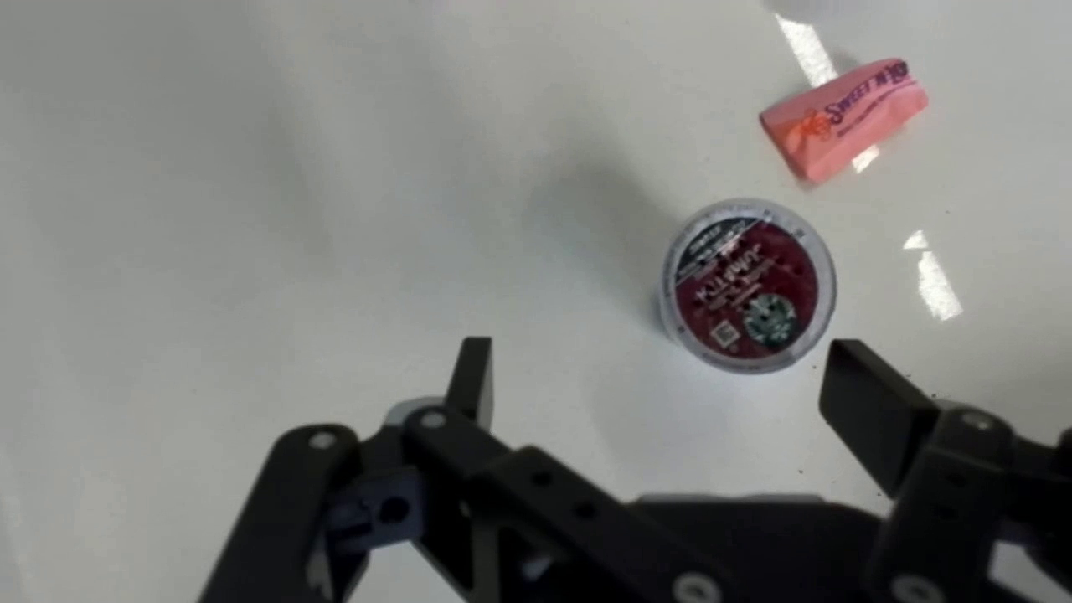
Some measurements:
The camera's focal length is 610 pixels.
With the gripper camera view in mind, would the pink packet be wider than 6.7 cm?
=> Nope.
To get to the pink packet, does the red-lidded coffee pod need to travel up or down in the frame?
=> Up.
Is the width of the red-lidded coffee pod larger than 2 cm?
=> Yep.
